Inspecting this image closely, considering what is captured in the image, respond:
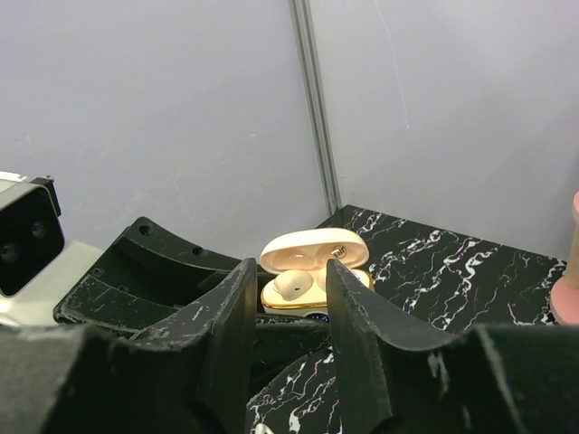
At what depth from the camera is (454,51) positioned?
23.39 inches

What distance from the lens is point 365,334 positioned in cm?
7.3

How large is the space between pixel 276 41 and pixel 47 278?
0.707 m

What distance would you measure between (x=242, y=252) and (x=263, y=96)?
351mm

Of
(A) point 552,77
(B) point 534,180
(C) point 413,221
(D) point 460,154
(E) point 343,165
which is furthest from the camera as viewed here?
(E) point 343,165

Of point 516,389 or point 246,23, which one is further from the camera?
point 246,23

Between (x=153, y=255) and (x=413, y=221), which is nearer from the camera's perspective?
(x=153, y=255)

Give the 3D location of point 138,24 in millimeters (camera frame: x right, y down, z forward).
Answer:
(-248, -315, 564)

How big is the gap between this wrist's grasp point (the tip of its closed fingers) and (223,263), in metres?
0.064

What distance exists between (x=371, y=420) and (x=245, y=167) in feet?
2.392

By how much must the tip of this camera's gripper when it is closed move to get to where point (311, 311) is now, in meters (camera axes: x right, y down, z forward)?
(0.010, 0.022, 0.014)

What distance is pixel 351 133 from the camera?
844mm

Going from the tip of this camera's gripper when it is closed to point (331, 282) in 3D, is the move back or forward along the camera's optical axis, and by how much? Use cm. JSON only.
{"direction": "back", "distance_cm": 2.1}

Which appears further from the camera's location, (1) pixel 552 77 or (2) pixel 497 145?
(2) pixel 497 145

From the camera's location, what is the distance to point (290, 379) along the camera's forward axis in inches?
21.50

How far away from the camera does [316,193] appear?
94.5cm

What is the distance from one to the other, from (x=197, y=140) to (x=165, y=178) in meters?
0.097

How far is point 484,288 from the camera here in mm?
621

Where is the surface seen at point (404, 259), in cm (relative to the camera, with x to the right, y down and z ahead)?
(23.1, 8.1, 73.1)

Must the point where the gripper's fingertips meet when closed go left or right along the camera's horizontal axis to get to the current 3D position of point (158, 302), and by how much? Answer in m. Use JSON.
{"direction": "left", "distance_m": 0.072}

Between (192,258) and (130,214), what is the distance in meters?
0.490

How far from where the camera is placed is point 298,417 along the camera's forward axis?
491 millimetres

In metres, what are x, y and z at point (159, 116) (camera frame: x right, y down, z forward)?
(-0.235, -0.184, 0.621)

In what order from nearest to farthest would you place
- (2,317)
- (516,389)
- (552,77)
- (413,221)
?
(516,389) < (2,317) < (552,77) < (413,221)

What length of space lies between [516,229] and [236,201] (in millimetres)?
565

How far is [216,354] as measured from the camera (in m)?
0.076

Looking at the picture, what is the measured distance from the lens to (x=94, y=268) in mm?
179
